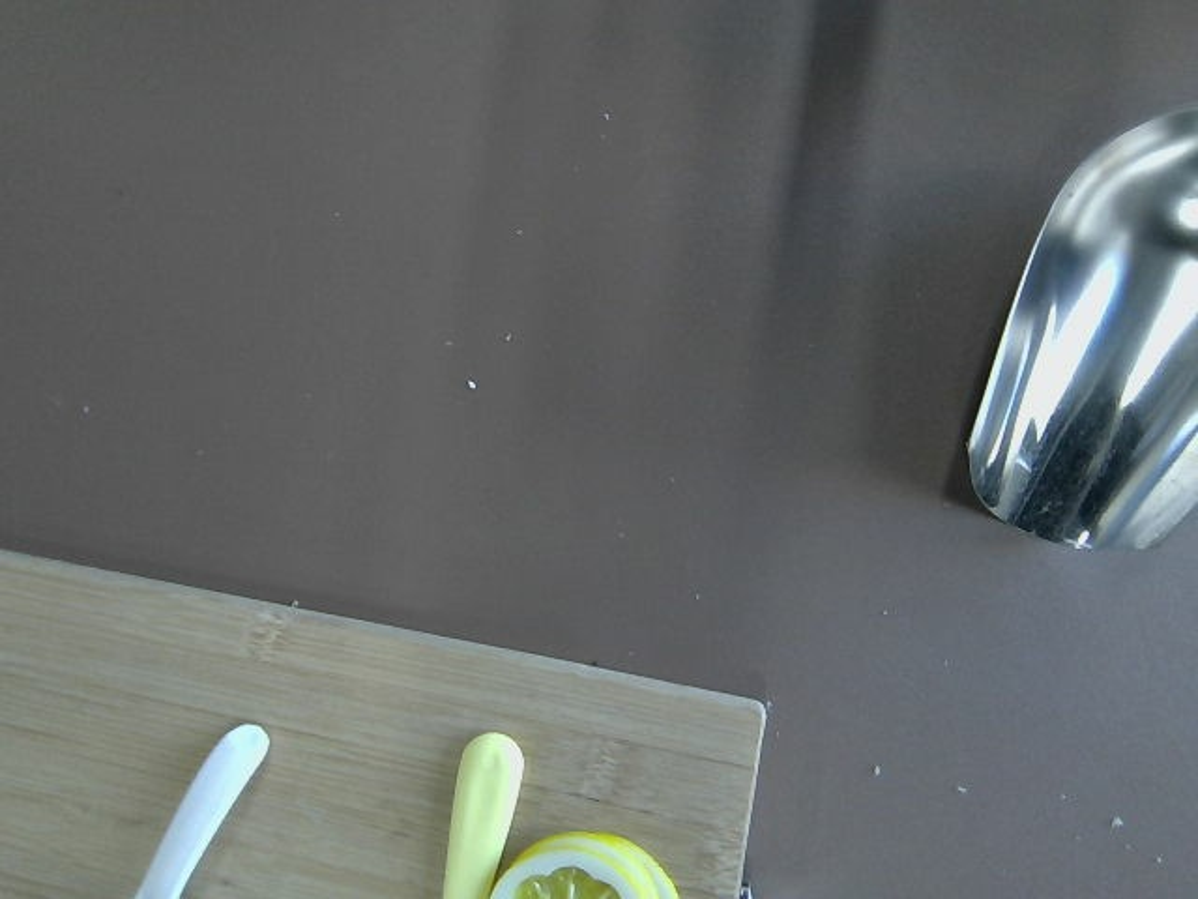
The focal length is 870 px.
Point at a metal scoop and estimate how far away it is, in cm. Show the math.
Pixel: (1082, 448)
Edges: (1082, 163), (1082, 547)
Span in the image = 547 - 163 = 384 px
Physical span: about 12.6 cm
Distance from the camera = focal length * physical span / span in the image = 870 * 12.6 / 384 = 28.5 cm
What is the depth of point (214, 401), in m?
0.36
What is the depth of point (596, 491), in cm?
33.1
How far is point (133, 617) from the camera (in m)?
0.33
